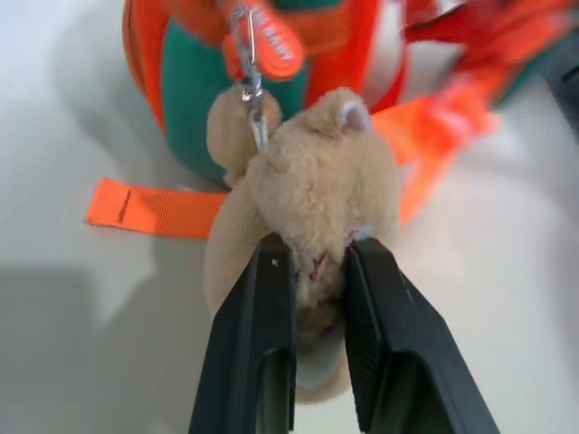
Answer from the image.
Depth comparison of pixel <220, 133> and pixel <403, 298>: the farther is pixel <220, 133>.
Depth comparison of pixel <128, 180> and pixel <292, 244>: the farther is pixel <128, 180>.
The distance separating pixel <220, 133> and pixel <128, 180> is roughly 0.096 m.
